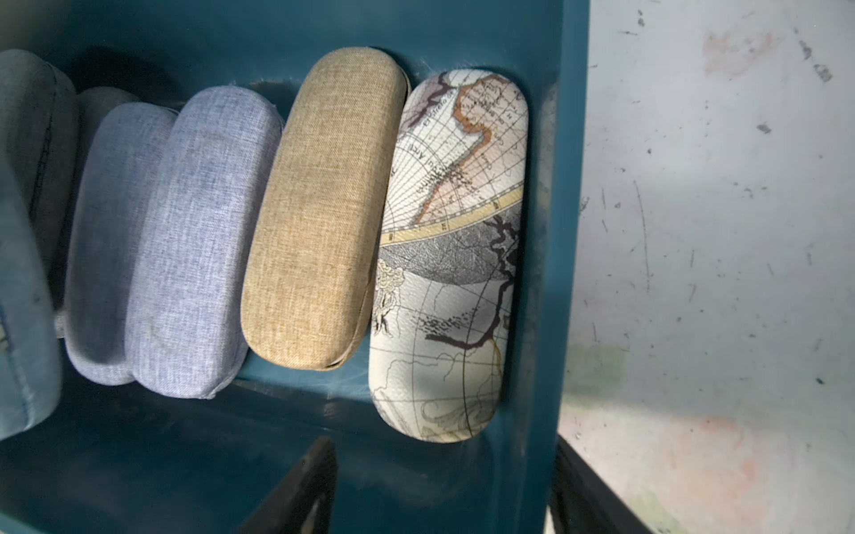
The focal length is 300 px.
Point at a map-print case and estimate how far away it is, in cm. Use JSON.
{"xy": [449, 236], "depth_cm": 12.8}
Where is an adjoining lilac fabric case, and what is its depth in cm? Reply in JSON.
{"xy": [185, 345], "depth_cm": 15.3}
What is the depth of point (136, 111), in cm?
17.7
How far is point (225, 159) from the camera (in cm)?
15.6
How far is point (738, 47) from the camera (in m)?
0.14
